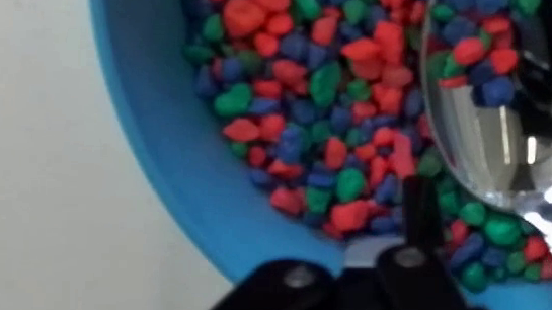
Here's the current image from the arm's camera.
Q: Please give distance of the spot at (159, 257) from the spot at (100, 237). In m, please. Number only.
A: 0.018
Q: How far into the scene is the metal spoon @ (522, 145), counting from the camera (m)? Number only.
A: 0.172
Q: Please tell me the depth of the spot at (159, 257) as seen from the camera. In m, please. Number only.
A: 0.228
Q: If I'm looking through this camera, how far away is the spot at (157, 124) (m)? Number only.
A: 0.153
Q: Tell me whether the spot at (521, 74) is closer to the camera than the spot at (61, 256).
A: Yes.
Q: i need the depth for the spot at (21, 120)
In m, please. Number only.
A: 0.217
